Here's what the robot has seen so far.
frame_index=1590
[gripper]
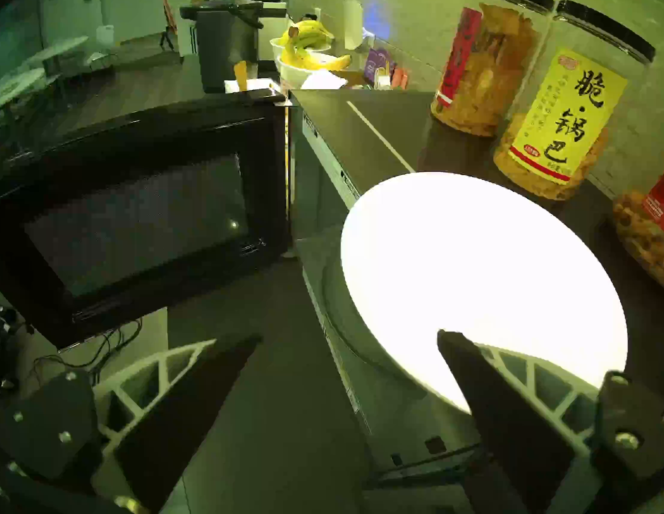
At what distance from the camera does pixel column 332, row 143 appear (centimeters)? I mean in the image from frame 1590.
28.2 cm
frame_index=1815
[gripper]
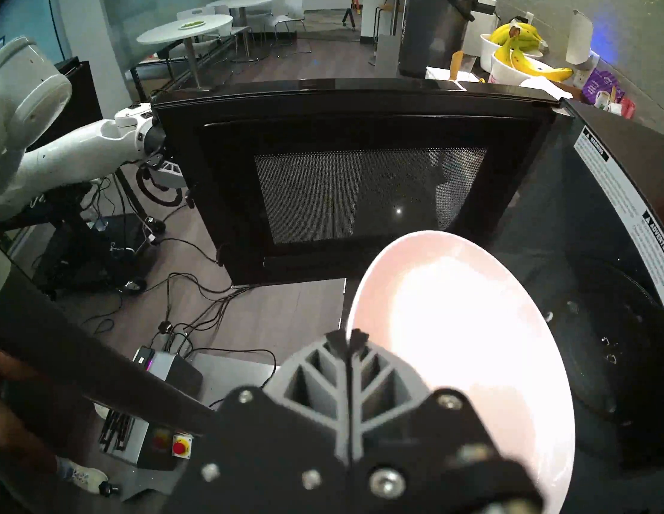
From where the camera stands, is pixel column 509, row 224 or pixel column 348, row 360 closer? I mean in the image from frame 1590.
pixel column 509, row 224
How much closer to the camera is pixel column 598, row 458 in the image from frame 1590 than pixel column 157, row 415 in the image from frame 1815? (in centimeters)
54.2 cm
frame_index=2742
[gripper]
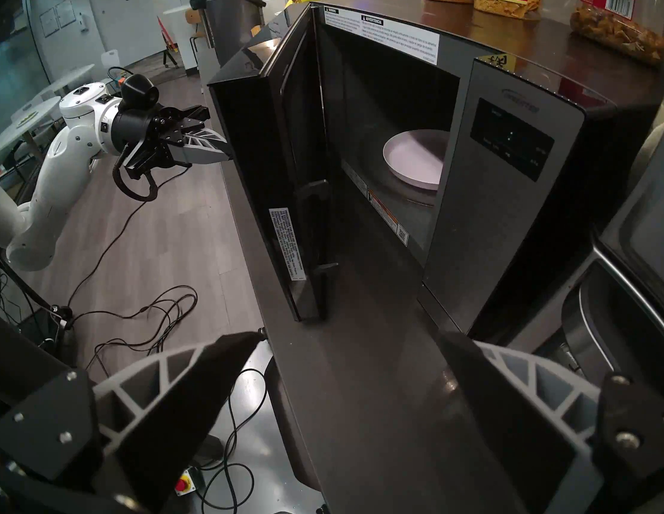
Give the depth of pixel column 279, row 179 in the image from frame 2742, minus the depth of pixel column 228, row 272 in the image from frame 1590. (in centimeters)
-27.9 cm
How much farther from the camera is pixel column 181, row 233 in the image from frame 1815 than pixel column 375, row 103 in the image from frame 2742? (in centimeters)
113.4 cm
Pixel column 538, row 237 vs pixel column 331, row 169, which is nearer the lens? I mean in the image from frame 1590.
pixel column 538, row 237
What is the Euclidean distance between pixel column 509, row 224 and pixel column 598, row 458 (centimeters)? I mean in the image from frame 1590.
20.0 cm
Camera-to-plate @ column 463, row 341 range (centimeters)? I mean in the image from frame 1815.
19.1 cm
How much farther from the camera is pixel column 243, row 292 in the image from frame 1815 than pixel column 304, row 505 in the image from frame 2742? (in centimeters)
63.9 cm
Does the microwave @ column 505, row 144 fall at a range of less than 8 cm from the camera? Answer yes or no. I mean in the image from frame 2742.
no
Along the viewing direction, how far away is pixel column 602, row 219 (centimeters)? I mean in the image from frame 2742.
14.1 cm
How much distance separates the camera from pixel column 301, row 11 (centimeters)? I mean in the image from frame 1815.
361.1 cm
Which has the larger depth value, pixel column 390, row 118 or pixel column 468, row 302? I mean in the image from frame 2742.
pixel column 390, row 118
